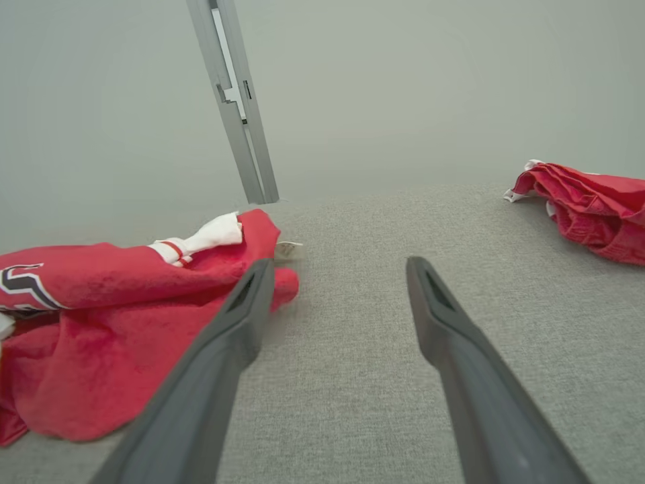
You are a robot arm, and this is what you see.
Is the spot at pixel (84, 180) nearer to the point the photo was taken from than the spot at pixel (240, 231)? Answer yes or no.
no
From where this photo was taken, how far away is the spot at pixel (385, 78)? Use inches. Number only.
25.0
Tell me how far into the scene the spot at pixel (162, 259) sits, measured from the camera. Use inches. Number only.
8.6
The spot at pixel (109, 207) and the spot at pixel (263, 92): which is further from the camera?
spot at pixel (109, 207)
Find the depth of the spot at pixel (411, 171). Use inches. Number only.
28.8
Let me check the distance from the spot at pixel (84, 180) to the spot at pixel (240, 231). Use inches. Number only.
27.8
